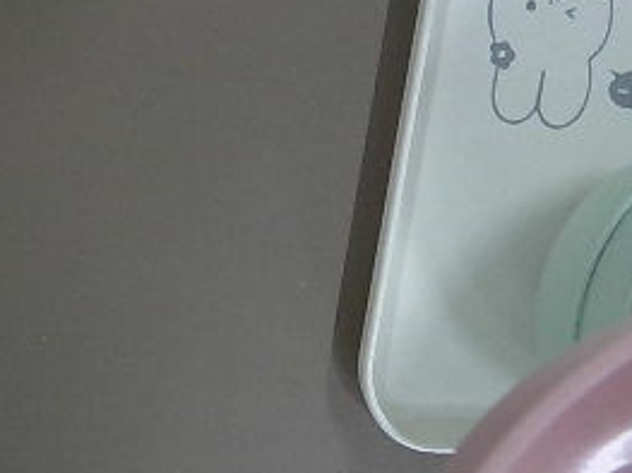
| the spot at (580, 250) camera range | 37.7 cm |
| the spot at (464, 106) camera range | 39.9 cm |
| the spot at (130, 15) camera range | 34.8 cm |
